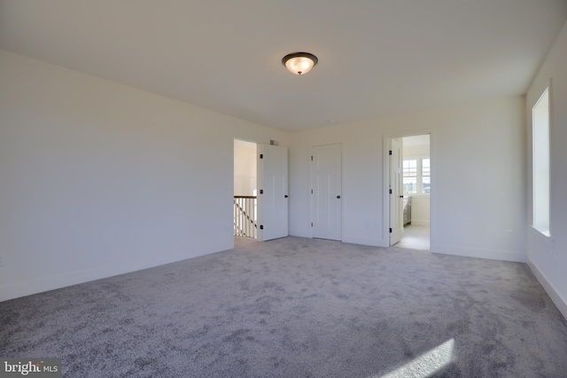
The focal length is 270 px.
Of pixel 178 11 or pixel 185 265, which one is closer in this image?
pixel 178 11

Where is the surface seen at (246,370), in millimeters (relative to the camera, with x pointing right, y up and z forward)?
(-224, -1104, 1620)

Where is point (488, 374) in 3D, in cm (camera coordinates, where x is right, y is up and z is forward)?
(121, -109, 157)

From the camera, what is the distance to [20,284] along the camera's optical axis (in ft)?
8.90

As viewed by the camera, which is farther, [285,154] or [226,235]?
[285,154]

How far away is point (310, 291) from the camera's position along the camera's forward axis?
286 cm

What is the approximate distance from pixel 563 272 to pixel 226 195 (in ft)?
14.1

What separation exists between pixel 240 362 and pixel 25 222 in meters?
2.72

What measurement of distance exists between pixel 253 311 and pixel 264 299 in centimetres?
28

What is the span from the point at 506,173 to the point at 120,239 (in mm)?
5587

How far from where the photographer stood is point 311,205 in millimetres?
5984

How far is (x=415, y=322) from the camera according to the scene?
7.14ft

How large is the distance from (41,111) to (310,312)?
3.47 meters

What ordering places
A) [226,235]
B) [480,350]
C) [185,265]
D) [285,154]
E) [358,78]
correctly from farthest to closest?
[285,154]
[226,235]
[185,265]
[358,78]
[480,350]

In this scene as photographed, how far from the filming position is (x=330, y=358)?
1.74m

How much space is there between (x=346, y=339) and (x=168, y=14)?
2.83 meters

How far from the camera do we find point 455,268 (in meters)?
3.63

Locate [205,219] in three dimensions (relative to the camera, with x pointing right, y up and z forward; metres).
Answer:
(-1.31, -0.52, 4.50)

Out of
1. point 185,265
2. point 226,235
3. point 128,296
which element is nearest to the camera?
point 128,296

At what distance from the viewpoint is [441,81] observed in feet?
11.0

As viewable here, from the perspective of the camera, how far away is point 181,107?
13.6 ft

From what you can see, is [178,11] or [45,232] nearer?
[178,11]

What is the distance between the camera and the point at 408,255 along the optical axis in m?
4.39
